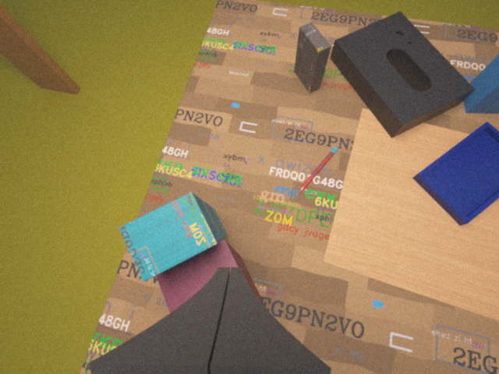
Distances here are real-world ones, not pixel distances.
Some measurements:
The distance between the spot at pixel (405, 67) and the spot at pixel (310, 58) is 178 mm.
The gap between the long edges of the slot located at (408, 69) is 35 mm.
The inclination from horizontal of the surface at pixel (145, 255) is 13°.
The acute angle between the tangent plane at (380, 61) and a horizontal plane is 0°.
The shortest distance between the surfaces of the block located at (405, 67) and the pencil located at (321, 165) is 90 mm.
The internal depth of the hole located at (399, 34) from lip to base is 4 mm.
